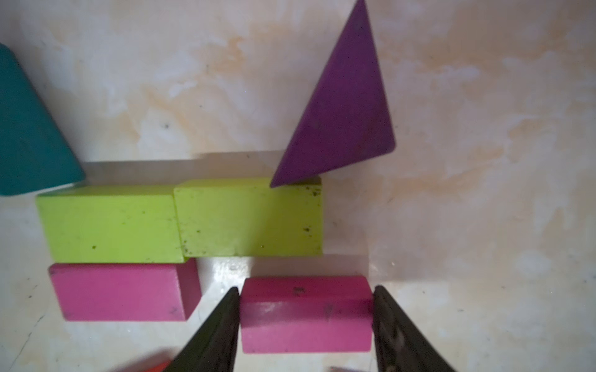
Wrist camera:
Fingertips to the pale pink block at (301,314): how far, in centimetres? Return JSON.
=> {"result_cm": 0.5}
